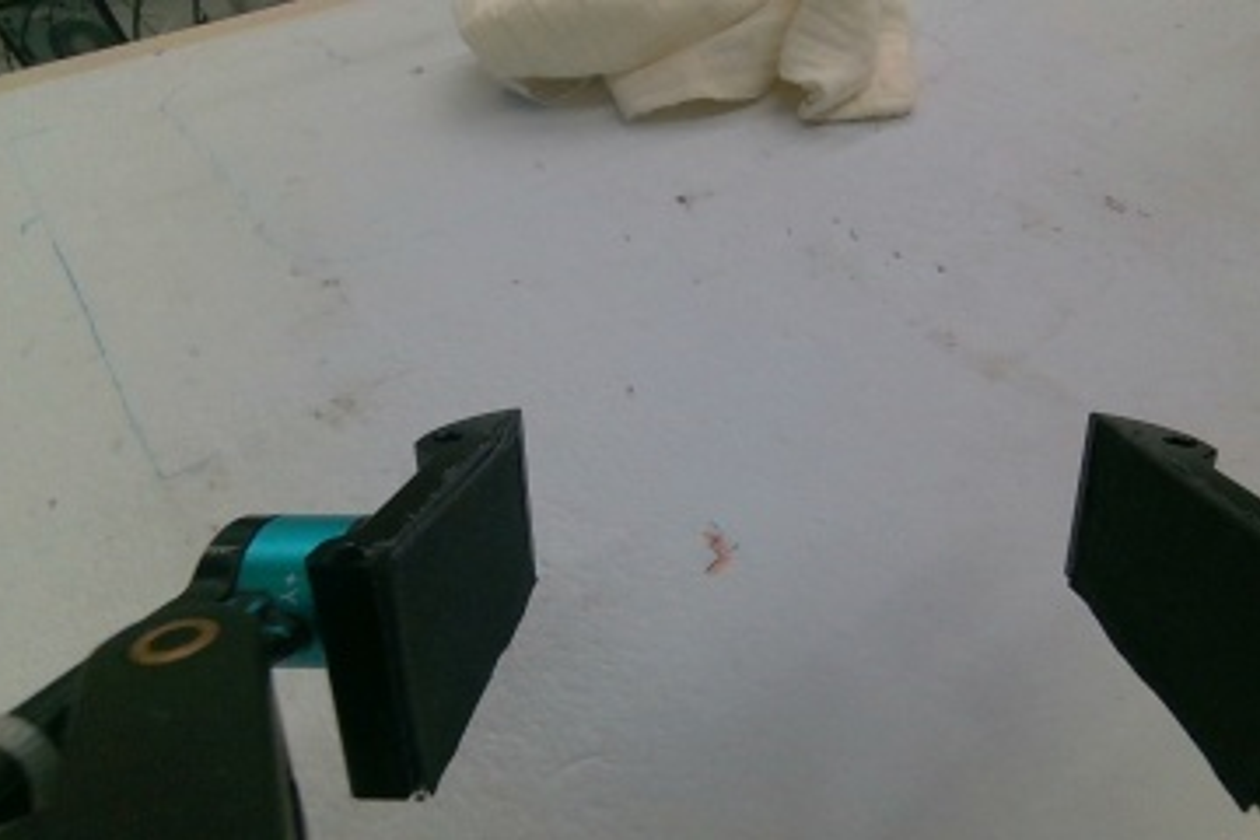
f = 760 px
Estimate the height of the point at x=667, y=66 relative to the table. 1.9 cm.
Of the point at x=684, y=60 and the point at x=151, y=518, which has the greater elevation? The point at x=684, y=60.
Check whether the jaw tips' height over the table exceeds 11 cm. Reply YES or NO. NO.
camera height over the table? 14.1 cm.
